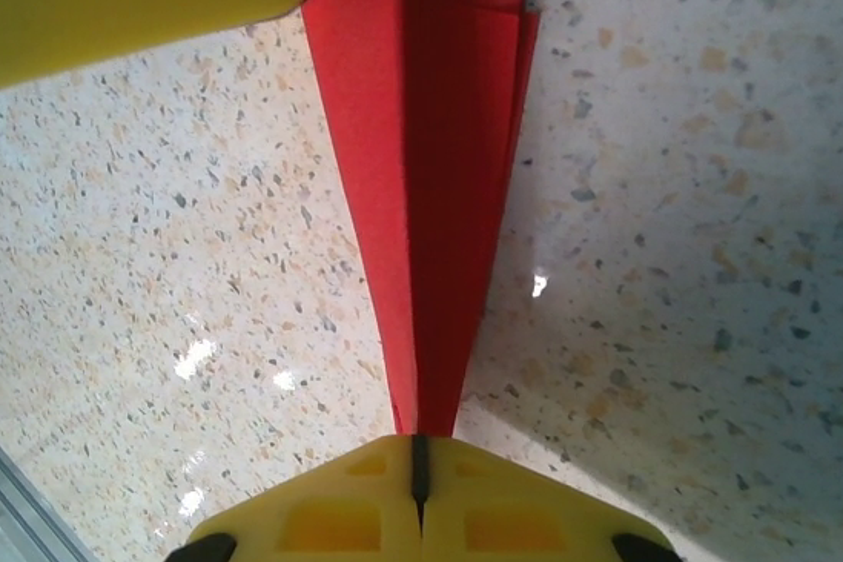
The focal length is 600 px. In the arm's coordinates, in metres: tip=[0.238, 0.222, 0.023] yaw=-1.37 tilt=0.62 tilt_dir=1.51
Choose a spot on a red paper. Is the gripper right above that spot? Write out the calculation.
Red paper: pixel (419, 28)
Where the gripper would land: (477, 416)
Error right in the picture: about -0.005 m
Error up in the picture: about 0.064 m
Picture right, in the arm's axes = (cos(yaw), sin(yaw)) = (cos(-1.37), sin(-1.37)) = (0.199, -0.980)
Picture up, in the arm's axes = (-sin(yaw), cos(yaw)) = (0.980, 0.199)
Move = error right * picture right + error up * picture up = -0.005 * (0.199, -0.980) + 0.064 * (0.980, 0.199) = (0.062, 0.018) m
New position = tip + move = (0.238, 0.222) + (0.062, 0.018) = (0.300, 0.240) m
Length of the move = sqrt(0.062^2 + 0.018^2) = 0.065 m
Lined up (within 0.02 m)? 0.065 >= 0.02, so no
